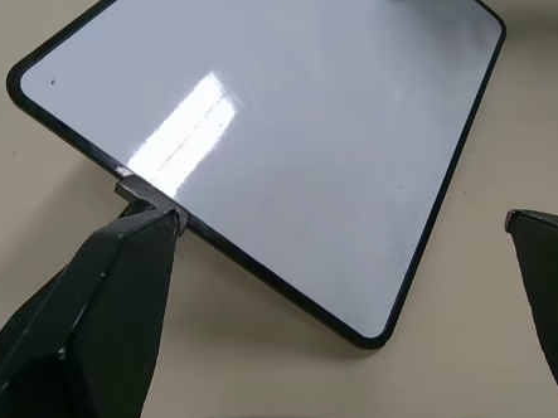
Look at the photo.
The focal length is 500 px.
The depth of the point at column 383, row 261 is 235 mm.
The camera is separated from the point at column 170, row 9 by 233 mm.
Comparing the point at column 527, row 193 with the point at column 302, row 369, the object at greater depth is the point at column 527, row 193.
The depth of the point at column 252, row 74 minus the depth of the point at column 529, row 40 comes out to -102 mm.
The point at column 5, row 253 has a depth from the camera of 306 mm.
